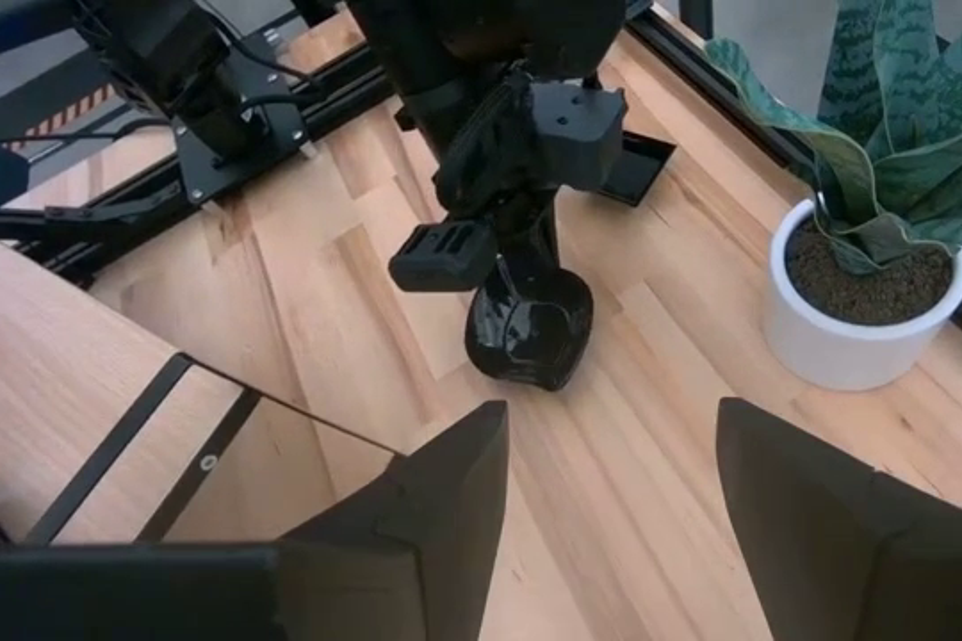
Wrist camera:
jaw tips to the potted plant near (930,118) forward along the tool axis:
14.9 cm
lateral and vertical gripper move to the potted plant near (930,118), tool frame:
13.7 cm to the right, then 5.3 cm up
